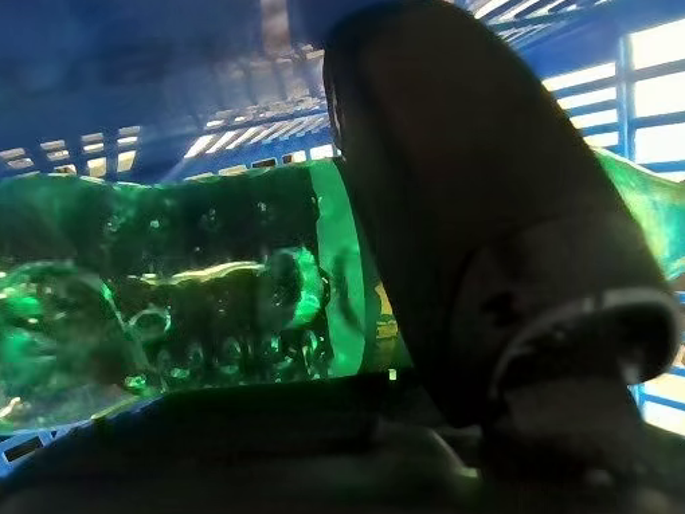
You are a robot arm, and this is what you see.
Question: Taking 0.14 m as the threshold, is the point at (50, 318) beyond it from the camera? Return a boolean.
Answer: false

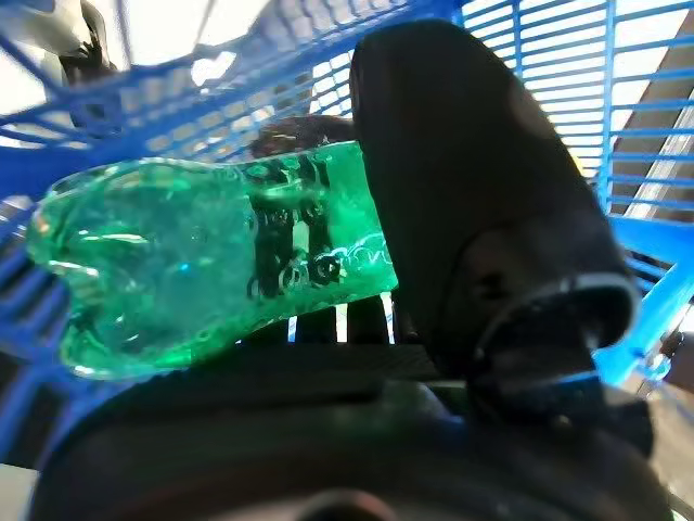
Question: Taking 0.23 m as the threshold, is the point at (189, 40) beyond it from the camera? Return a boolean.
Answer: true

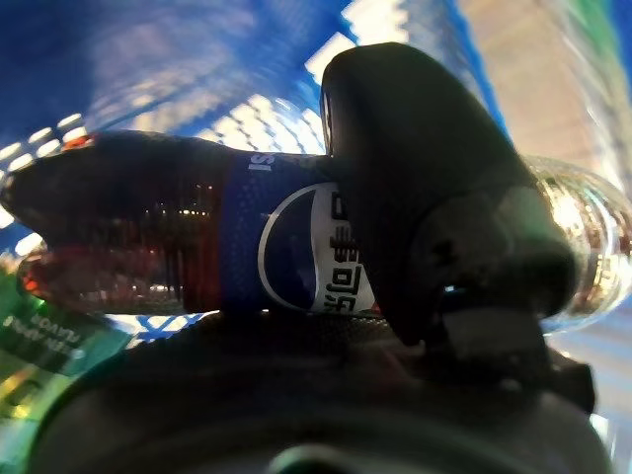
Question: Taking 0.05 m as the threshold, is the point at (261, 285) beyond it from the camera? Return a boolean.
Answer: true

